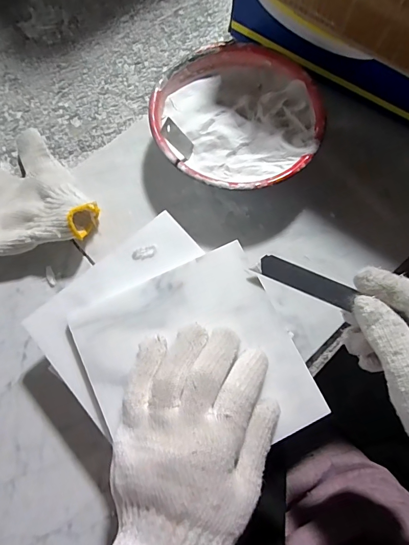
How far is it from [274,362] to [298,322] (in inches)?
3.29

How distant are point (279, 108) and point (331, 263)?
0.163 meters

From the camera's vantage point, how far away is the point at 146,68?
0.452 m

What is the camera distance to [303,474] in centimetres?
43.8

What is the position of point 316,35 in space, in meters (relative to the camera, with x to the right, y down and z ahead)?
(0.114, -0.242, 0.385)

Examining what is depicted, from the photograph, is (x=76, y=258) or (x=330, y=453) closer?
(x=76, y=258)

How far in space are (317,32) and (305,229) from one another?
20.0cm

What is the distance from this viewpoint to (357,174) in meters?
0.405

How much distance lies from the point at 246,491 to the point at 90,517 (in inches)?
6.07

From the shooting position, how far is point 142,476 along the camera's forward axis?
229 mm

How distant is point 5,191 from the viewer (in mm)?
382

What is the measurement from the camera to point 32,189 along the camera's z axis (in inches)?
14.91

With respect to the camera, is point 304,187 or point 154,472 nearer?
point 154,472

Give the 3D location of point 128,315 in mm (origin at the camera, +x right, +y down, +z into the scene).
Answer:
(-60, 34, 298)

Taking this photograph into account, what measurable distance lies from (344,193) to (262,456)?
276 millimetres

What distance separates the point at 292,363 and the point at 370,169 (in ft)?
0.794

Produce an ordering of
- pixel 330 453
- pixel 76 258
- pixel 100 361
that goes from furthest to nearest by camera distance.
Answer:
1. pixel 330 453
2. pixel 76 258
3. pixel 100 361

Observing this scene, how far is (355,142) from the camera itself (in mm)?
409

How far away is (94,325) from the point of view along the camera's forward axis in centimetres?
29.5

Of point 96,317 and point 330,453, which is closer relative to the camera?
point 96,317

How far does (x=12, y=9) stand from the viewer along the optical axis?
476mm

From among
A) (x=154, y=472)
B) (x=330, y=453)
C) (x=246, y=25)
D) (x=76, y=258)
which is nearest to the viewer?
(x=154, y=472)

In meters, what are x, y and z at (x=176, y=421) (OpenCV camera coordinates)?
(-0.018, 0.094, 0.238)
